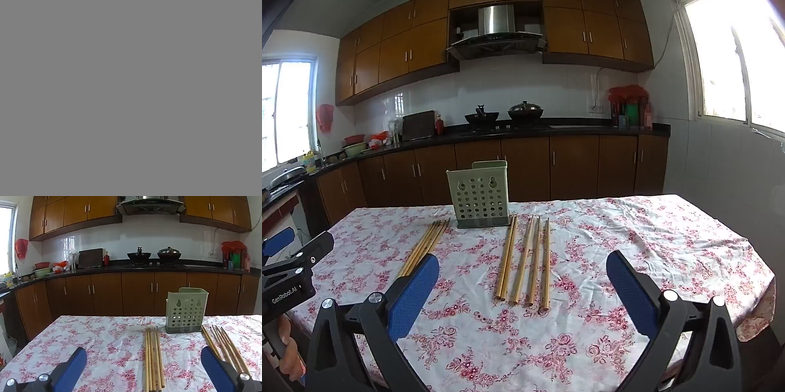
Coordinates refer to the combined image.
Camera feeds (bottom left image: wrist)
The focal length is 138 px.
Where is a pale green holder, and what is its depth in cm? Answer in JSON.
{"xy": [186, 309], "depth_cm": 43.2}
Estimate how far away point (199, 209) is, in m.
1.382
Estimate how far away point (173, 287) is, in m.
1.586
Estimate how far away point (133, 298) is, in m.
1.651
